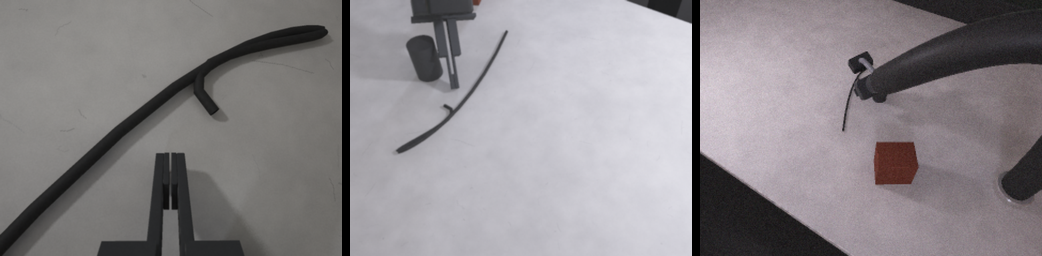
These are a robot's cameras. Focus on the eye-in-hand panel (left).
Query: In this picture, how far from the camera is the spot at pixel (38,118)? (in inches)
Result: 4.8 in
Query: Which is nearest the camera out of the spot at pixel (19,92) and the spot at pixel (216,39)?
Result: the spot at pixel (19,92)
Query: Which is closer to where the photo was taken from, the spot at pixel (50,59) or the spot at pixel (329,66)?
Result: the spot at pixel (50,59)
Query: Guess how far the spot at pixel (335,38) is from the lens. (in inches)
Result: 7.0 in
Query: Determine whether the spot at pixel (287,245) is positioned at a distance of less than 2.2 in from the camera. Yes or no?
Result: no
